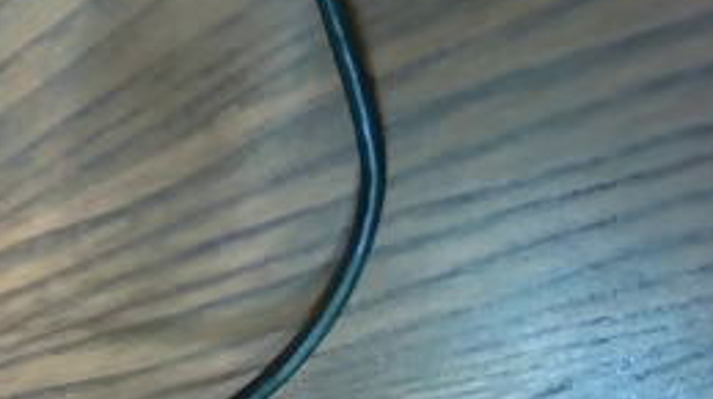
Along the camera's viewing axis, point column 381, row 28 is 0.153 metres out.
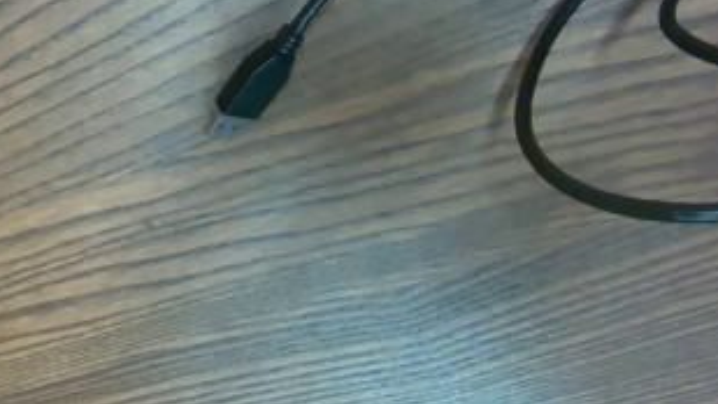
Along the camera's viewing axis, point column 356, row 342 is 0.292 metres out.
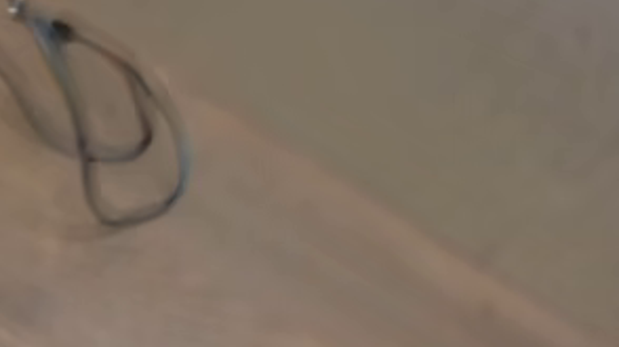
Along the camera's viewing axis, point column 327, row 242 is 0.608 metres out.
